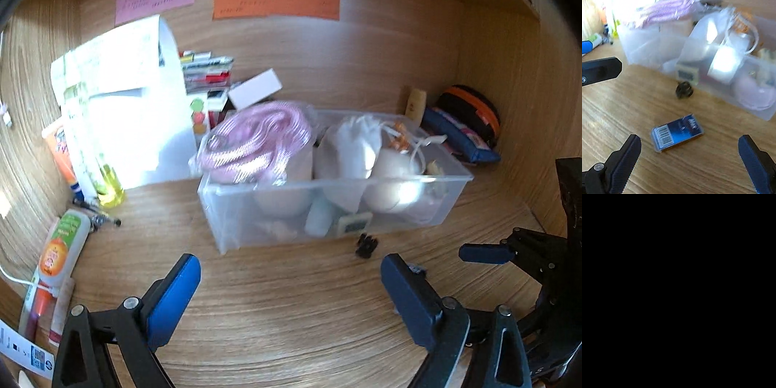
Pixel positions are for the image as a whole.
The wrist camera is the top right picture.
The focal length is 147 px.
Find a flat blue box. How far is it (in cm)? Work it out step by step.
Location: (677, 132)
Edge pixels: (652, 141), (698, 123)
Size in pixels = √((698 - 652)² + (141 - 123)²) = 49 px
Real size ≈ 5.2 cm
Depth = focal length · real size / size in pixels = 147 · 5.2 / 49 = 15.6 cm
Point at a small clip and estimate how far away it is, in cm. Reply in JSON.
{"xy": [683, 89], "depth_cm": 18.9}
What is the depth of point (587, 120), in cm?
17.4
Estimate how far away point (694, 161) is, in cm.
13.4
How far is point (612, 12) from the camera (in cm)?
32.4
